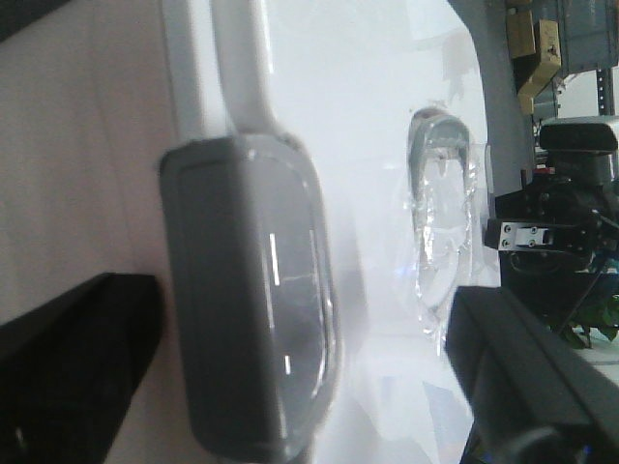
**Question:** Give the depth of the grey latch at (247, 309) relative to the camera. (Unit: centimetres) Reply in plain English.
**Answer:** The depth of the grey latch at (247, 309) is 9 centimetres.

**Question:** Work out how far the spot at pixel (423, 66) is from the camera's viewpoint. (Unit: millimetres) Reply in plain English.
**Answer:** The spot at pixel (423, 66) is at a depth of 218 millimetres.

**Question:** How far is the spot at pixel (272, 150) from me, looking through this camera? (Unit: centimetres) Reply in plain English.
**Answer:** The z-distance from the camera to the spot at pixel (272, 150) is 9 centimetres.

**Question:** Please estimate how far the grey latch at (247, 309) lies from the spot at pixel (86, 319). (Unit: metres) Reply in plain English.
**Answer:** The grey latch at (247, 309) and the spot at pixel (86, 319) are 0.03 metres apart.

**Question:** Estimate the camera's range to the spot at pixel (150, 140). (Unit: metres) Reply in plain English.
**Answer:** The distance between the lens and the spot at pixel (150, 140) is 0.10 metres.

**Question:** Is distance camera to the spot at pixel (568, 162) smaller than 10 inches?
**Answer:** No.

